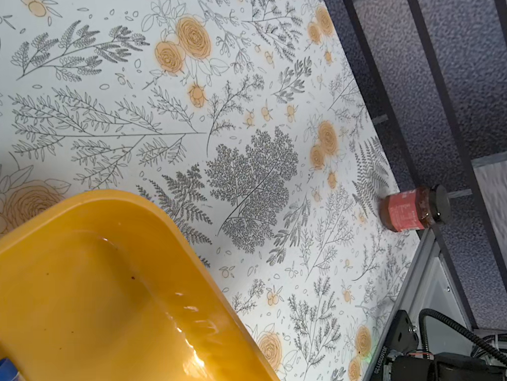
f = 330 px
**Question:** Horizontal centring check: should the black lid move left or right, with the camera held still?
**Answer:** Left

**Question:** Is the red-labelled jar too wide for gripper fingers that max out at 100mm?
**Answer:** No

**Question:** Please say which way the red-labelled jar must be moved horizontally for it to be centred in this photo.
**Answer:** Left

